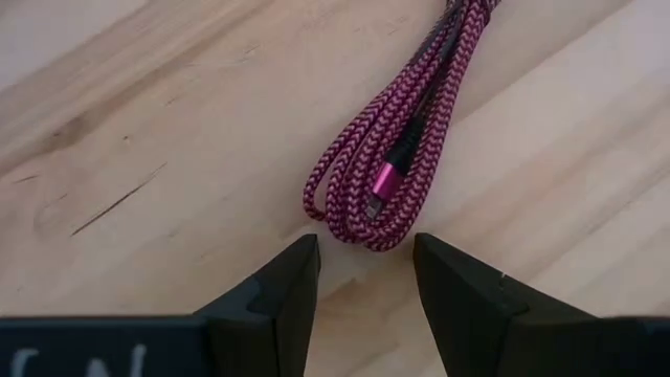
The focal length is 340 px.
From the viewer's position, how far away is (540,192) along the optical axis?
108mm

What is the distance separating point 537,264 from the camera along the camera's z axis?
0.352 feet

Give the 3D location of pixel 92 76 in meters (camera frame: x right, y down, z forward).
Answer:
(-0.075, -0.035, 0.103)

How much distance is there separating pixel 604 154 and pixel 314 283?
0.336 feet

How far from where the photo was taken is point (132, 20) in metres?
0.104

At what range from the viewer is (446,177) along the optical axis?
10.7 centimetres

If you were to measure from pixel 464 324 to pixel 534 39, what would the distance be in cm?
9.5

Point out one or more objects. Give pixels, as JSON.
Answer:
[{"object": "magenta cable", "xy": [403, 136]}]

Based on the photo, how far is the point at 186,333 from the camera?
0.034m

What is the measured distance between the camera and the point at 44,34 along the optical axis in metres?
0.103

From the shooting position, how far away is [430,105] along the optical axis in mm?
101

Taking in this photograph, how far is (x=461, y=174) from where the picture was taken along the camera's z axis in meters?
0.107

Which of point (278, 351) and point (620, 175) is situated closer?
point (278, 351)

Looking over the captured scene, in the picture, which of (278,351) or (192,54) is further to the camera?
(192,54)

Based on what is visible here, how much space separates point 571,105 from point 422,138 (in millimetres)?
54

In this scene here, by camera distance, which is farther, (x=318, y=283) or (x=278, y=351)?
(x=318, y=283)

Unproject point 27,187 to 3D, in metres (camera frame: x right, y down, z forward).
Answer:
(-0.093, -0.001, 0.101)

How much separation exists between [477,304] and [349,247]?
0.149 ft
